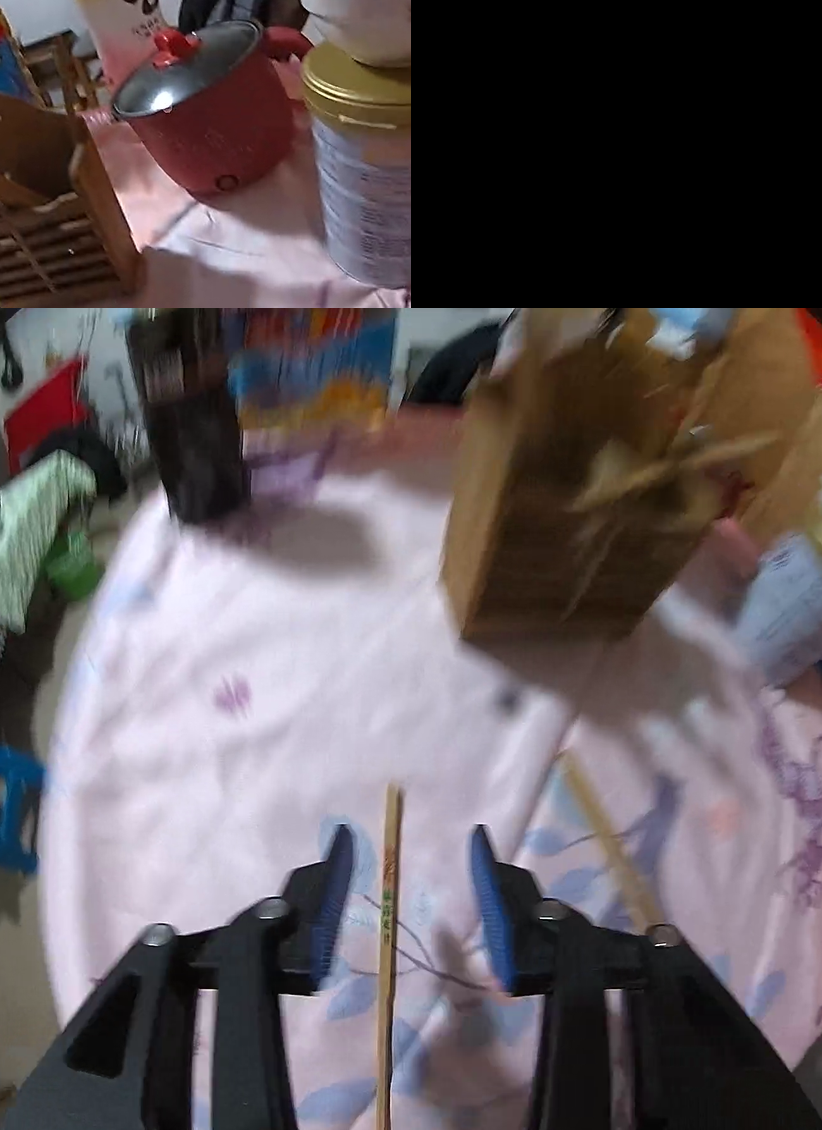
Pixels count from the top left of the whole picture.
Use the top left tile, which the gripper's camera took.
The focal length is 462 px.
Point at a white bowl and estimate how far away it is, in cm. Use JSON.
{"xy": [381, 6], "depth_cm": 22.1}
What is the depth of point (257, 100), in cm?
41.7
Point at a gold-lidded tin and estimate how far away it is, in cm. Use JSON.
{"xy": [389, 192], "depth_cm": 29.4}
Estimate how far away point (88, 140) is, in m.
0.366
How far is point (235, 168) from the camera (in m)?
0.444
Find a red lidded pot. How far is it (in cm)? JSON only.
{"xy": [217, 117], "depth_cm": 40.3}
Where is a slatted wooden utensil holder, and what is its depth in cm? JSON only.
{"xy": [38, 223], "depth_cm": 35.0}
